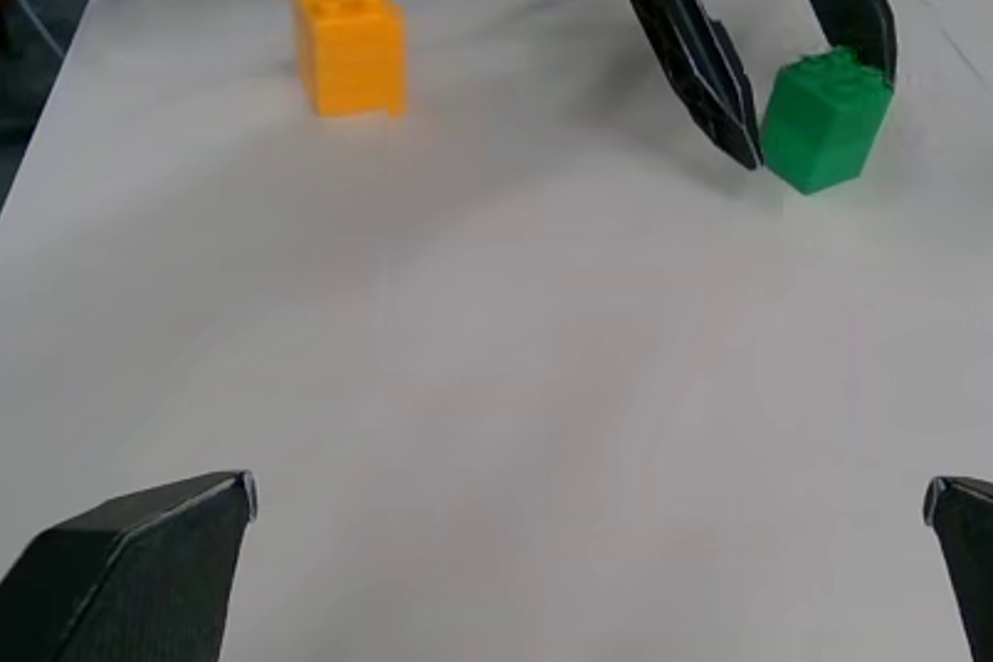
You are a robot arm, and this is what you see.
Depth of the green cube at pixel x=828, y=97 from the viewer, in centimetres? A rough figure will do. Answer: 34 cm
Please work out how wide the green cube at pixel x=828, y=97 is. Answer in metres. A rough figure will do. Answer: 0.04 m
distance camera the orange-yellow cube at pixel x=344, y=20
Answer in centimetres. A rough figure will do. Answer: 34 cm
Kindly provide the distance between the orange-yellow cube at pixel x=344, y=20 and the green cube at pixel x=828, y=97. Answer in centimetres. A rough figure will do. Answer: 17 cm
